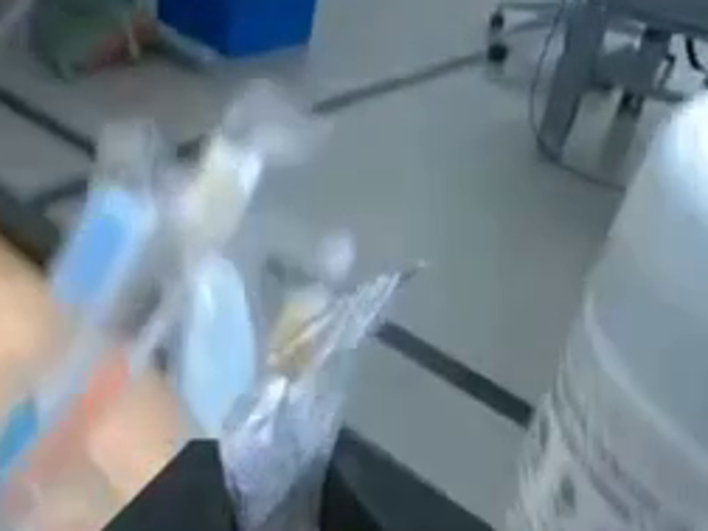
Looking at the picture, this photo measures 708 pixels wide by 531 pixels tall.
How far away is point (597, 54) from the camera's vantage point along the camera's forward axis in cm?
270.6

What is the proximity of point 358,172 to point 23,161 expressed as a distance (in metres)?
0.902

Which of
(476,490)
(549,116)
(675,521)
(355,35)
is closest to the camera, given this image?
(675,521)

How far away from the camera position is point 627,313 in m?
0.152

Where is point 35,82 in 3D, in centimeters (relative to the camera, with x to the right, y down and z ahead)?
(-98.7, -56.9, 271.4)

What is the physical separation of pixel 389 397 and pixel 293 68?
1660mm

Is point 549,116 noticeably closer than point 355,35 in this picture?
Yes

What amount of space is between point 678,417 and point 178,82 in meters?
2.875

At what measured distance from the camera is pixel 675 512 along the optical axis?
0.141m

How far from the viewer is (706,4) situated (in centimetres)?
242.9

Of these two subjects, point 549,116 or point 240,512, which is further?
point 549,116

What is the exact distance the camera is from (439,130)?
9.388 feet

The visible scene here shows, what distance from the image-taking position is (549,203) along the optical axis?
8.411 ft

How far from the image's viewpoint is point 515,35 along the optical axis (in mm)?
3564

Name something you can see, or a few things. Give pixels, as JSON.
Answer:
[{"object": "wrapped toothbrush", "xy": [268, 414]}]

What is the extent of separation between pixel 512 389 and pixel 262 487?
178.1 centimetres

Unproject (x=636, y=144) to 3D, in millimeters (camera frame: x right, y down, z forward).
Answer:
(829, -360, 2979)

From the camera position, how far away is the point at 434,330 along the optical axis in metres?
1.960
